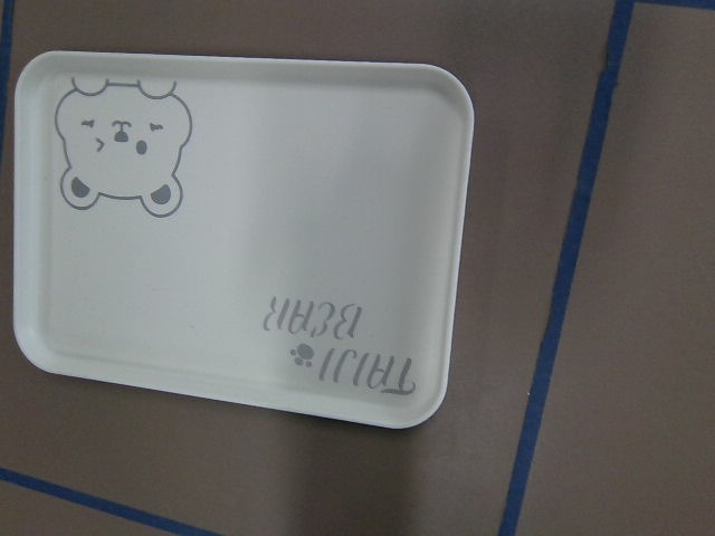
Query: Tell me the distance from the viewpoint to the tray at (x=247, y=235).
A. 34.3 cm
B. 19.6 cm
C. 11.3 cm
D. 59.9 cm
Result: A
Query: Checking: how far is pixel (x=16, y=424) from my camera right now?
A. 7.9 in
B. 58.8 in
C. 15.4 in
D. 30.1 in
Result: C
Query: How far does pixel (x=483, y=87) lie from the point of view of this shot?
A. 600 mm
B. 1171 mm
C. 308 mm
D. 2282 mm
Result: C
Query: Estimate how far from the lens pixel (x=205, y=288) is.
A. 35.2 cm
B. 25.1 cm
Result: A
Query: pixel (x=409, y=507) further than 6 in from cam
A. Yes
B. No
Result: A
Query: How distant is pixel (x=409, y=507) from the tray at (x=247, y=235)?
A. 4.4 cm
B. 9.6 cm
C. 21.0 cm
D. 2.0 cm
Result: C
